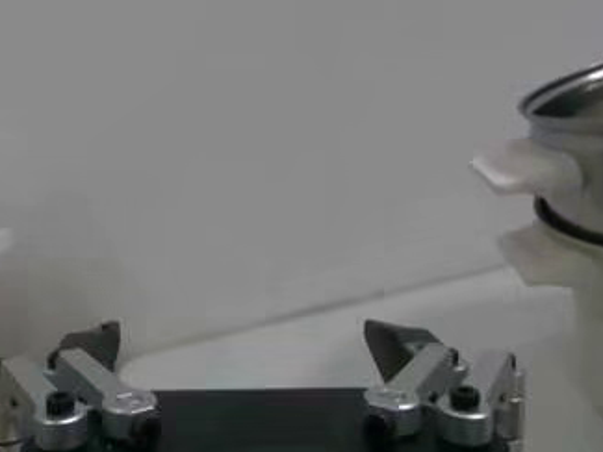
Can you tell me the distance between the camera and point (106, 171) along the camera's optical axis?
70.3 centimetres

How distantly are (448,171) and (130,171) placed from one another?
0.365 meters

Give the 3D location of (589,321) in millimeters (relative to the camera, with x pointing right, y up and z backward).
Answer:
(181, -60, -424)

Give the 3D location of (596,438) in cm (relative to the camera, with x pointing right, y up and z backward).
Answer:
(19.2, -13.9, -44.2)

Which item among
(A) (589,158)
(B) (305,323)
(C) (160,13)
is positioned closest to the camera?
(A) (589,158)

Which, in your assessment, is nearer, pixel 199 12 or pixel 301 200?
pixel 199 12

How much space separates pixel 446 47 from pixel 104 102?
388 millimetres

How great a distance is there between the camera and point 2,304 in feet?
2.431

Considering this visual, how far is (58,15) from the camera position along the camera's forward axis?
2.157ft

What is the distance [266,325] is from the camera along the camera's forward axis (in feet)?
2.443

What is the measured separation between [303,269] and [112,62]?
331 millimetres

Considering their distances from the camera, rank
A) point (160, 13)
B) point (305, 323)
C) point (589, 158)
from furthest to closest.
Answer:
1. point (305, 323)
2. point (160, 13)
3. point (589, 158)

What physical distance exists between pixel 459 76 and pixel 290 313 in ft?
1.093

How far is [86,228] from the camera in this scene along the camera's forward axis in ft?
2.361

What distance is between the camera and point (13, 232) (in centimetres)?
71.8

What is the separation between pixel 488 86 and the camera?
2.271 feet

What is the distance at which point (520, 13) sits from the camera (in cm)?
67.3

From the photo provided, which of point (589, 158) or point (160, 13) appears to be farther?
point (160, 13)

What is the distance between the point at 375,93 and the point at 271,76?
4.61 inches

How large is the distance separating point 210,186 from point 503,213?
335 mm

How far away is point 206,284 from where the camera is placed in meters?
0.740

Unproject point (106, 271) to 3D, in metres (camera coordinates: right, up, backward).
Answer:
(-0.242, -0.057, -0.733)

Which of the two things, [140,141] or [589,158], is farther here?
[140,141]
